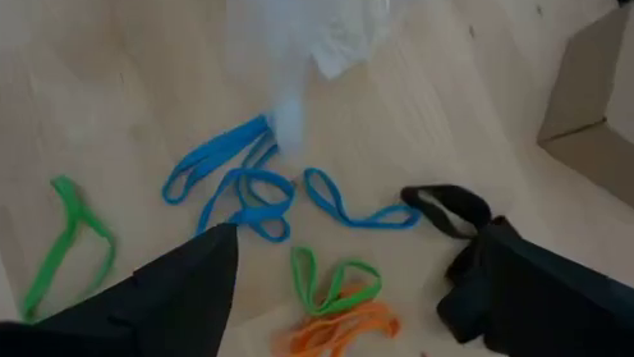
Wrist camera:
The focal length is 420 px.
Which is the more distant of the point at (x=462, y=174) and the point at (x=517, y=261)?
the point at (x=462, y=174)
How much is the distance from the point at (x=462, y=174) to the point at (x=517, y=261), in meters?
0.199 m
Which is farther away in this picture, the point at (x=59, y=50) or the point at (x=615, y=39)?
the point at (x=615, y=39)
How far back from the lens is the point at (x=303, y=193), in meters?
0.240 m
depth of the point at (x=91, y=154)
In meters, please.
0.209 m
Give me the range from the camera to the point at (x=42, y=142). In meters, please.
0.203 m
